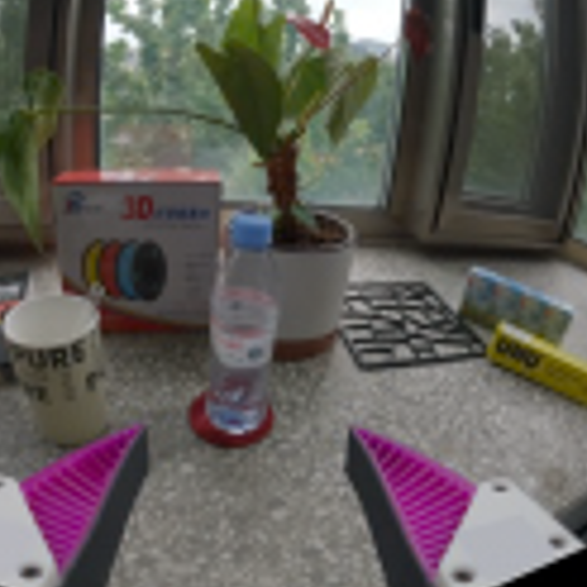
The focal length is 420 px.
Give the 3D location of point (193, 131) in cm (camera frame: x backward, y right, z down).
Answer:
(-76.7, -19.4, -32.2)

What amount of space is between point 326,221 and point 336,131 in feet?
0.44

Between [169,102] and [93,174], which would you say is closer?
[93,174]

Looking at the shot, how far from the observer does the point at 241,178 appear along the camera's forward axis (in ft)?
2.77

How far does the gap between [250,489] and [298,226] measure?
0.32 m

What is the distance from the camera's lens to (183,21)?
0.65 meters

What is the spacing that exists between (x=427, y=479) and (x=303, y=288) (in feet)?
1.24

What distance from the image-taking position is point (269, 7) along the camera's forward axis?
2.226 ft

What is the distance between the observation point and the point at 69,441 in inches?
13.50

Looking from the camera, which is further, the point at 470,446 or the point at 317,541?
the point at 470,446

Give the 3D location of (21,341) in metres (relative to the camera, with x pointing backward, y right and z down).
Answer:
(-0.285, -0.218, 0.041)

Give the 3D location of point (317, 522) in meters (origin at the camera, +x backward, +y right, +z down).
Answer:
(-0.326, 0.025, 0.200)

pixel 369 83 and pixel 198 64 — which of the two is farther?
pixel 198 64

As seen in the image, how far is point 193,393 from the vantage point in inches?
17.91

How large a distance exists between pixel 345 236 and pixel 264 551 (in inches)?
15.56

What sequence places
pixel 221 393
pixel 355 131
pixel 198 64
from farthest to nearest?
pixel 355 131 > pixel 198 64 > pixel 221 393

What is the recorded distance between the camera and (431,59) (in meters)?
0.78

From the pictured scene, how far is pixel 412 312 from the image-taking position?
689 mm

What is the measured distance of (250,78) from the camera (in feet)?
1.27

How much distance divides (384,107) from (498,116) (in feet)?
1.10

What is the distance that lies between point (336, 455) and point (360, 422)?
0.200ft

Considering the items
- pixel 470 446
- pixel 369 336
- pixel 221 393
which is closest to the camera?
pixel 221 393

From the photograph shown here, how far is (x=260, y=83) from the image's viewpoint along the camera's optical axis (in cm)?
38.7
